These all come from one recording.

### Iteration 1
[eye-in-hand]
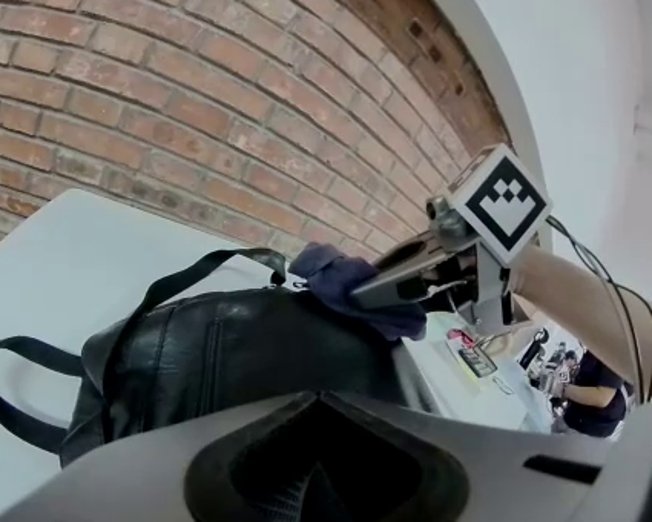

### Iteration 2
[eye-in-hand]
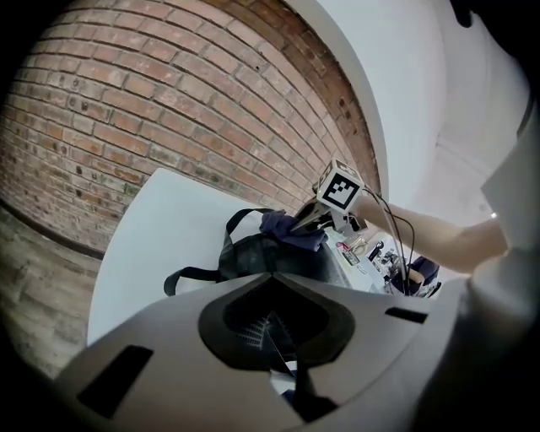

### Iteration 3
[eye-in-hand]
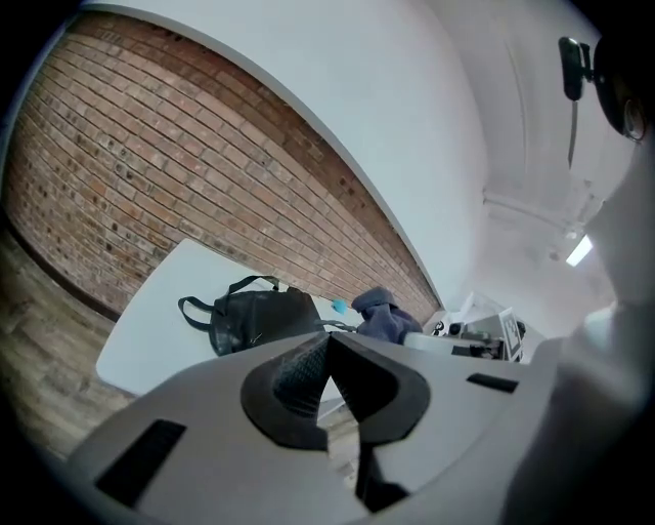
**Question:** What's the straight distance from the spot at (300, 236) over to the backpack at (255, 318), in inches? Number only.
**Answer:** 19.1

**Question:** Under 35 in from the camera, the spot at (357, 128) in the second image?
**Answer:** Yes

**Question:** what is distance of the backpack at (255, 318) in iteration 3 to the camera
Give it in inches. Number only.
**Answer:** 15.0

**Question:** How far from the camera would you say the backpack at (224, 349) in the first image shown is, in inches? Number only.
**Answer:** 7.3

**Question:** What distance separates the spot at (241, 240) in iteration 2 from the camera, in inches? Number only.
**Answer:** 11.5

